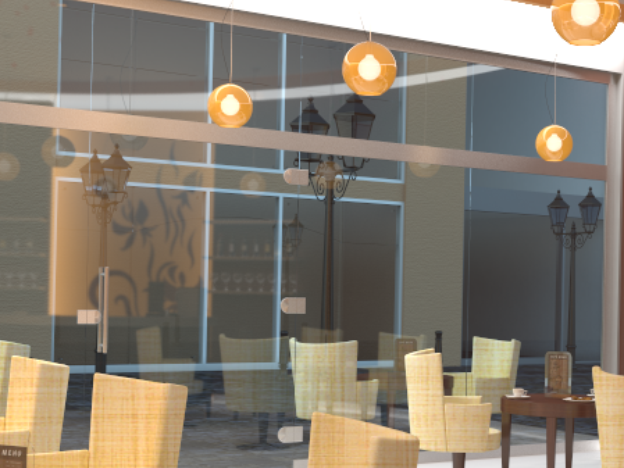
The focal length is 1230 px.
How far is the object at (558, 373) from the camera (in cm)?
888.6
